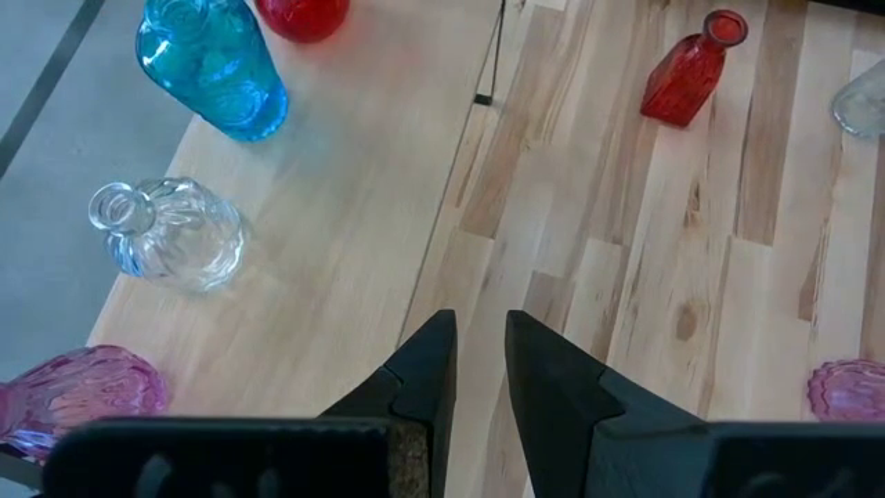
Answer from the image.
Operator: Which way would a fan aimed from the pink vase @ (x=97, y=382) at the red vase @ (x=683, y=78) push the air, left or right as seen by the camera? Return JSON.
Robot: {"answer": "right"}
Operator: Scanning upward from the bottom edge of the image, which of the pink vase @ (x=97, y=382) or the red vase @ (x=683, y=78) do you hit first? Return JSON.
Robot: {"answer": "the pink vase"}
Operator: Asked which side of the pink vase @ (x=97, y=382) the red vase @ (x=683, y=78) is on, which answer would be a lie, left or right? Return JSON.
Robot: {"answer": "left"}
Operator: Pulled directly away from the camera, would the red vase @ (x=683, y=78) lead the way ahead of the pink vase @ (x=97, y=382)? Return JSON.
Robot: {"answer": "yes"}
